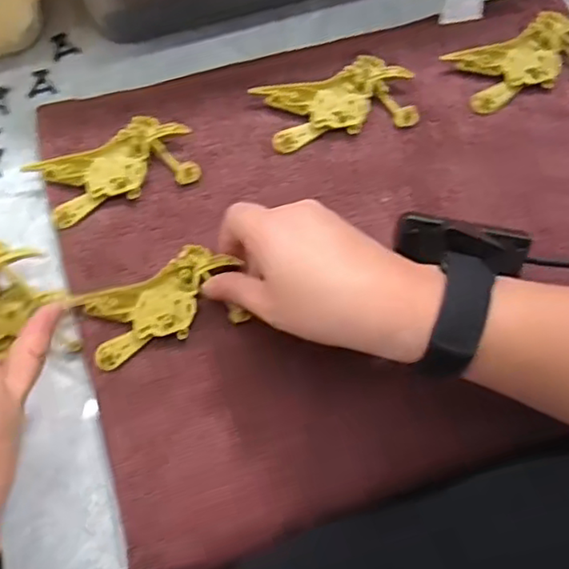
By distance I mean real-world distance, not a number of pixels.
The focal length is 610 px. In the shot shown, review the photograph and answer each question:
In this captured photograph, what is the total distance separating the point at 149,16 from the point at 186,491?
32.1 cm

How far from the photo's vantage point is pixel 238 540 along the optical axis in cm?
32.9

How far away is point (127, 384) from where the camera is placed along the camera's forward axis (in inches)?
13.91

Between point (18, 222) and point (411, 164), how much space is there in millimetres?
264

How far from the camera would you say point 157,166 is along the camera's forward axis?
39.9cm

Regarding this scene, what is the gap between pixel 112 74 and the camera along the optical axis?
1.406ft

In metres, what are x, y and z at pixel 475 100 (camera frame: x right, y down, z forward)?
(0.132, -0.129, 0.438)

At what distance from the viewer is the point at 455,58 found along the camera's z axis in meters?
0.437

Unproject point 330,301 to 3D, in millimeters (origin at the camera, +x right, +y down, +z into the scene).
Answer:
(22, 8, 305)

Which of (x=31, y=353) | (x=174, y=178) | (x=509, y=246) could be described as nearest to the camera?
(x=31, y=353)

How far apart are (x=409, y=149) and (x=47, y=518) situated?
0.326 metres

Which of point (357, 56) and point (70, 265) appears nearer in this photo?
point (70, 265)

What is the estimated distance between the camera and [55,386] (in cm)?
35.4

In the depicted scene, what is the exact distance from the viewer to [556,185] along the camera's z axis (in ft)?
1.384

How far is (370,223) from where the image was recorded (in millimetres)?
403

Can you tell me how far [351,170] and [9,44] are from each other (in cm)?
25.7

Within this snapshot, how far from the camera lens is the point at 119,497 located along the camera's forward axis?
332mm

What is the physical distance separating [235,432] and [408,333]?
0.123m

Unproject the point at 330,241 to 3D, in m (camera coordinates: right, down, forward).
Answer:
(0.022, -0.022, 0.307)

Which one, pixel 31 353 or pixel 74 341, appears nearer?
pixel 31 353

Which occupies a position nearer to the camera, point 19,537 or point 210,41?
point 19,537

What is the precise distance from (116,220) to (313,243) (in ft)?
0.475

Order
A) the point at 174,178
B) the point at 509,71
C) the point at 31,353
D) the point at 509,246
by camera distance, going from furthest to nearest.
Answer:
the point at 509,71 > the point at 174,178 > the point at 509,246 > the point at 31,353
